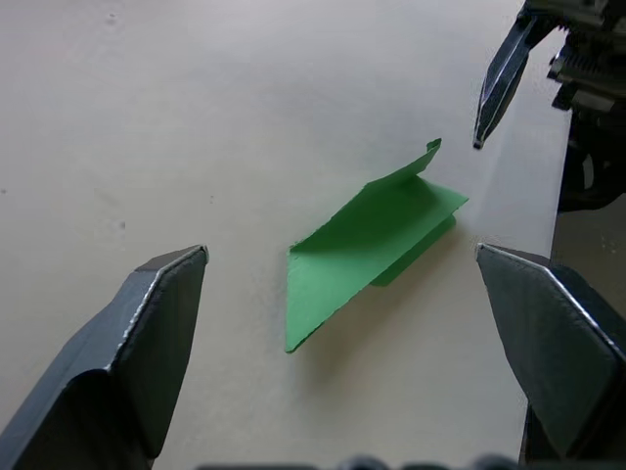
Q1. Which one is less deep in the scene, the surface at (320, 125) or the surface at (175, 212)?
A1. the surface at (175, 212)

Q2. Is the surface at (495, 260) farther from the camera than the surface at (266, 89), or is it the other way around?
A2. the surface at (266, 89)

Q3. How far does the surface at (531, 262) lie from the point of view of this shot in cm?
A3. about 8.0 cm

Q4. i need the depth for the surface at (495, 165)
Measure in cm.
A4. about 27.8 cm

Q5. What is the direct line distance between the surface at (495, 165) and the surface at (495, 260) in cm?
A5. about 21.0 cm

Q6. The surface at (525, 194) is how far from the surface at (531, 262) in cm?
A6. about 21.7 cm

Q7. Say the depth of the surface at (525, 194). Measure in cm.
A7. about 26.8 cm

